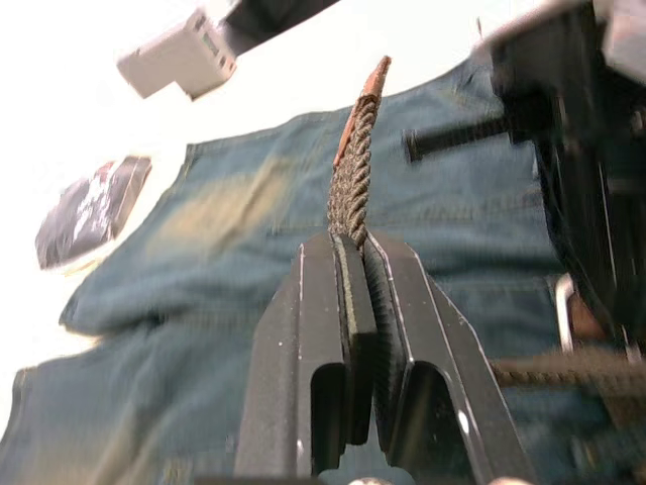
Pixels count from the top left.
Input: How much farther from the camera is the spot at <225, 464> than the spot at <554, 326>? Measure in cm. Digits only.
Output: 4.9
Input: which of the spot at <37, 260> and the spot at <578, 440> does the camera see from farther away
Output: spot at <37, 260>
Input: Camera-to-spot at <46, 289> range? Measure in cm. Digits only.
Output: 49.7
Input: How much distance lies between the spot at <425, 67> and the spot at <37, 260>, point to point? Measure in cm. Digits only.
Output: 53.1
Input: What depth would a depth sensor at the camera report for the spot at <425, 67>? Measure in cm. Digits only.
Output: 39.7
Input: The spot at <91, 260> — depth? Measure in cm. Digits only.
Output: 48.3
